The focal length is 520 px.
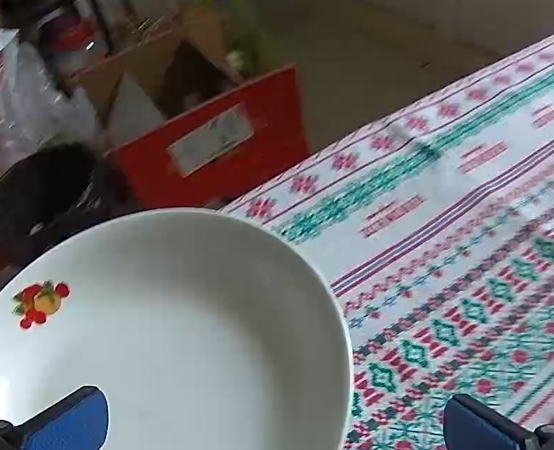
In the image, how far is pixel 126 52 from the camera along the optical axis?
0.95 metres

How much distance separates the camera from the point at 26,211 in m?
0.94

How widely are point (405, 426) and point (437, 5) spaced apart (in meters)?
1.30

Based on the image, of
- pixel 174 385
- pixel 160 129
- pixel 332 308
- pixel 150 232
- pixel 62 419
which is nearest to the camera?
pixel 62 419

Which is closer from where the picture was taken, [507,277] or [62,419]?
[62,419]

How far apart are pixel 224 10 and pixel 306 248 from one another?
1.08m

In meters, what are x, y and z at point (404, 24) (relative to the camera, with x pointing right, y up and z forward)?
(0.360, 0.579, 1.392)

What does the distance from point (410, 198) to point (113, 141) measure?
840 millimetres

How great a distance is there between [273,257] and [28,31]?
1.43 meters

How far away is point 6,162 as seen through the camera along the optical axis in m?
1.00

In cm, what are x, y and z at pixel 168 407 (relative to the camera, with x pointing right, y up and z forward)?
(-4.7, -7.9, 21.3)

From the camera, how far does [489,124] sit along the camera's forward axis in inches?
11.97

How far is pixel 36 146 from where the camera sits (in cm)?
101.8

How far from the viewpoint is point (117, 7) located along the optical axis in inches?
59.13

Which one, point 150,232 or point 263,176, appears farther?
point 263,176

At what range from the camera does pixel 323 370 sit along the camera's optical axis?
18.8 cm

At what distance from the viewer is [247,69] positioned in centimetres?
121.1

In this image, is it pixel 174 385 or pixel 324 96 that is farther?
pixel 324 96

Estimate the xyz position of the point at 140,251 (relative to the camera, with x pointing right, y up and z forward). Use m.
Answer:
(-0.068, -0.013, 0.254)

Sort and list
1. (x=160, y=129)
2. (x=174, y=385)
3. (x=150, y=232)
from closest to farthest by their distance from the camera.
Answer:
(x=174, y=385) < (x=150, y=232) < (x=160, y=129)

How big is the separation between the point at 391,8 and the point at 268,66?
1.551ft

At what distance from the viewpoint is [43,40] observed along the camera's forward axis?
134.3 centimetres

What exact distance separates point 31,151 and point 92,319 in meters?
0.90
